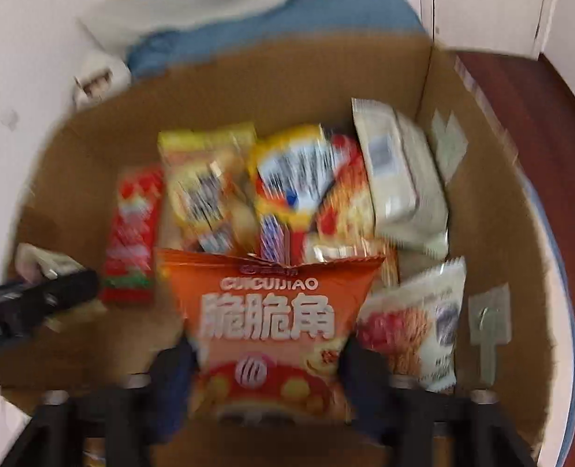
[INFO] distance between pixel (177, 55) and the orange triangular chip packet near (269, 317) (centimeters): 133
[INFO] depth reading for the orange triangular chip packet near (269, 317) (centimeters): 9
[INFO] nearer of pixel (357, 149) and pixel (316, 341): pixel (316, 341)
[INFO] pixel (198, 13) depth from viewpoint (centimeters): 105
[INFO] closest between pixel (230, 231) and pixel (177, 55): pixel (230, 231)
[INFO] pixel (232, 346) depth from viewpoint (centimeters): 9
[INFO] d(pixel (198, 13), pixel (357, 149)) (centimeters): 140
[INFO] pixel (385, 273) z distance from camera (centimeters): 17
